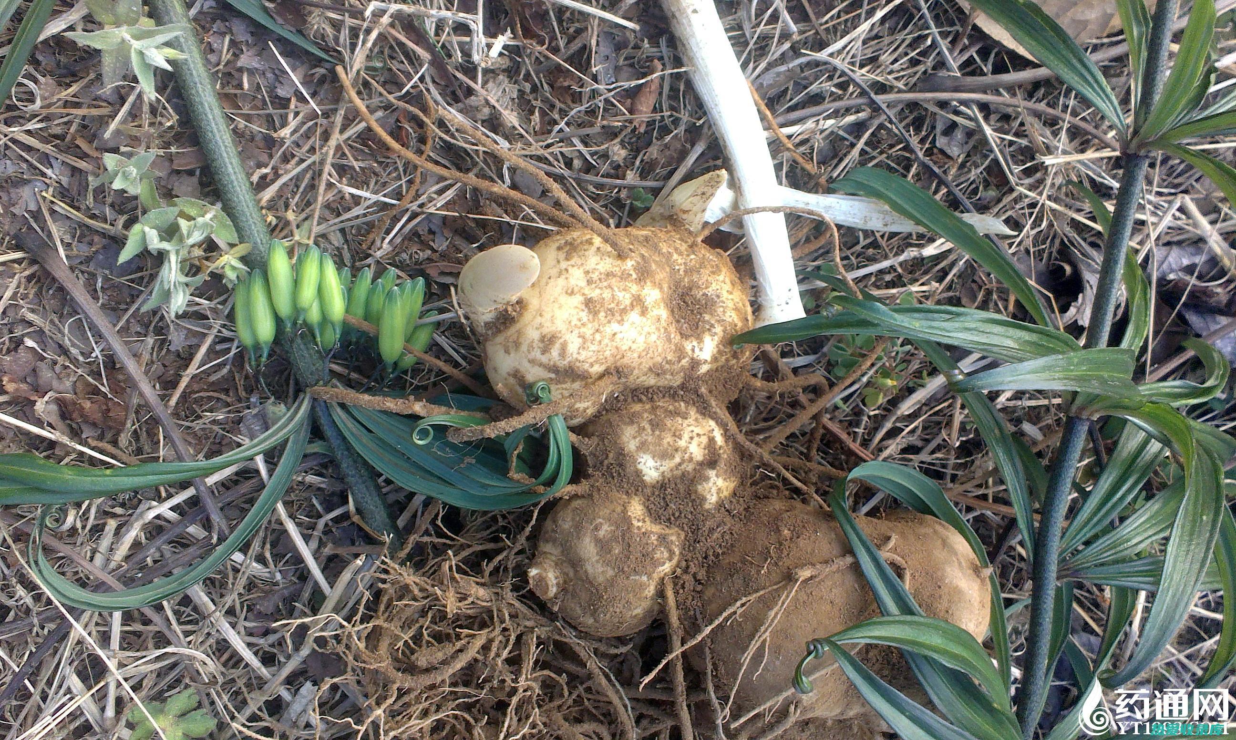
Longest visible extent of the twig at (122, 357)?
10.7 cm, roughly.
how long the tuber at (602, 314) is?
8.3 cm or so.
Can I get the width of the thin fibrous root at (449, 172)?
Best guess: 0.3 cm.
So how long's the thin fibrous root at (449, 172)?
I'd put the thin fibrous root at (449, 172) at 8.3 cm.
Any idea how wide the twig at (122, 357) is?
Roughly 0.4 cm.
